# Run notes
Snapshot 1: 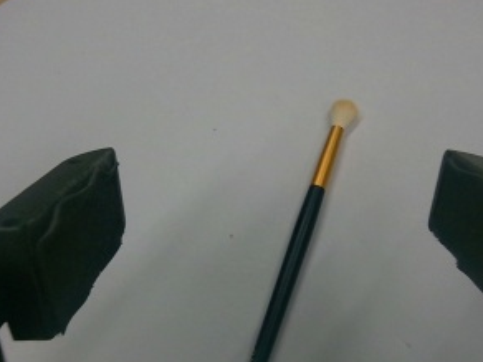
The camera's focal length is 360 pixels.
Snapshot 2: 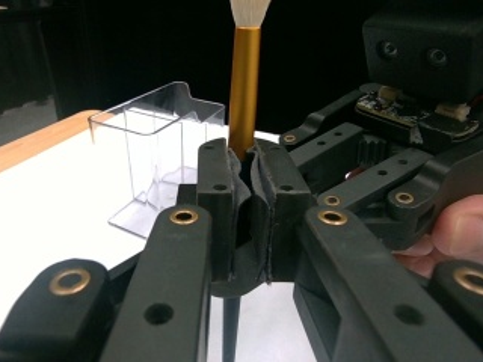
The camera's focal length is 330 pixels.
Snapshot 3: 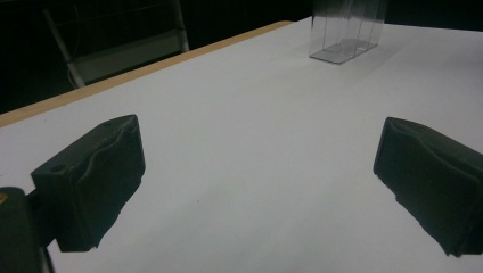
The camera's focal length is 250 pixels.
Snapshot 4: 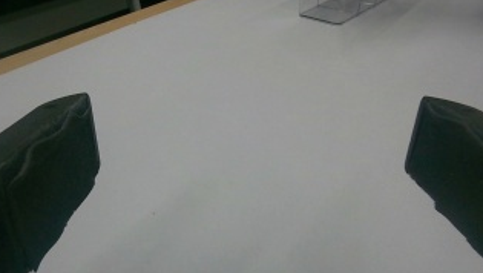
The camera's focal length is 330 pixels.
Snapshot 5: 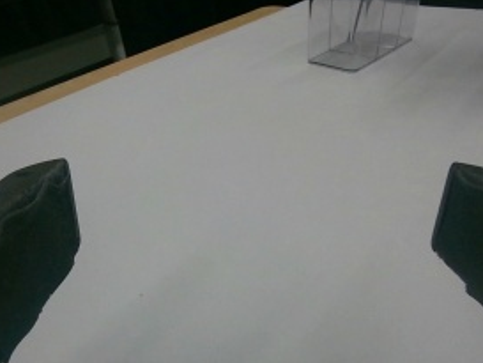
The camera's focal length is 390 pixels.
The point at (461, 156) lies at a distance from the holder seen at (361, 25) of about 175 mm.
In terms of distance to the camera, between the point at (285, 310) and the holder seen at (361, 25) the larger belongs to the holder seen at (361, 25).
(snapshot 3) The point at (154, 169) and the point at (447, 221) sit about 203 mm from each other.
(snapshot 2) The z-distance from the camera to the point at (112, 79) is 1172 mm.
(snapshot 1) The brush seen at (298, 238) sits 151 mm from the camera.
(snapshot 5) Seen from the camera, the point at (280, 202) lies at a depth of 237 mm.
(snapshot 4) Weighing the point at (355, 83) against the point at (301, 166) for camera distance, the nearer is the point at (301, 166).
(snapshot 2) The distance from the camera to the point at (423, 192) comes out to 111 mm.
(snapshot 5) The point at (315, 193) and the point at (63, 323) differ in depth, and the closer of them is the point at (63, 323).
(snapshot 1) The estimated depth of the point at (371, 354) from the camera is 126 mm.
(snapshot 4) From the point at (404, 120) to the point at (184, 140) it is 160 mm.
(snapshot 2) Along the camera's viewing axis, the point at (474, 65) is 118 mm out.
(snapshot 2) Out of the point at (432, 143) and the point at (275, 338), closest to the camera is the point at (432, 143).
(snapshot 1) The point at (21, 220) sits 63 mm from the camera.
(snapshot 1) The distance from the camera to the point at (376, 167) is 165 mm.
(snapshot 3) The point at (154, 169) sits 219 mm from the camera.
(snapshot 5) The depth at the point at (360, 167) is 262 mm.
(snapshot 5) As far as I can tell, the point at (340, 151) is 280 mm from the camera.
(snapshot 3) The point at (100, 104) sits 327 mm from the camera.
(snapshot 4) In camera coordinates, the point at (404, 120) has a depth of 246 mm.
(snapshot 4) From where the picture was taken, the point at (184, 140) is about 239 mm away.
